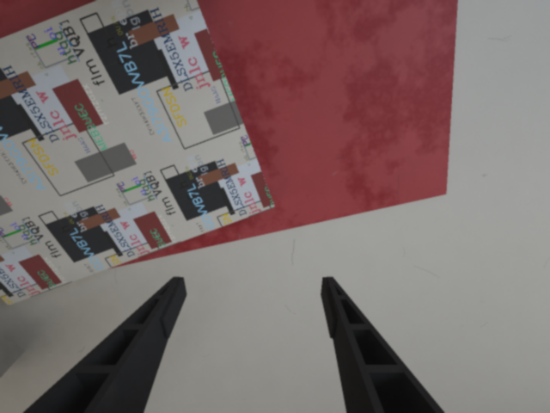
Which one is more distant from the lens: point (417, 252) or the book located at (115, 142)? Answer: point (417, 252)
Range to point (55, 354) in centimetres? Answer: 21.3
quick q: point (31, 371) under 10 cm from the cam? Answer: no
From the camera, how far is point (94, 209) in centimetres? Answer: 16.3
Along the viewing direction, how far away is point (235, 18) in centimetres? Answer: 14.4
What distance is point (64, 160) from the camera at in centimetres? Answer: 15.1
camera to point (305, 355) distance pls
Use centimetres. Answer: 24.4
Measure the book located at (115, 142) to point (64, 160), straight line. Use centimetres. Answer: 3.2
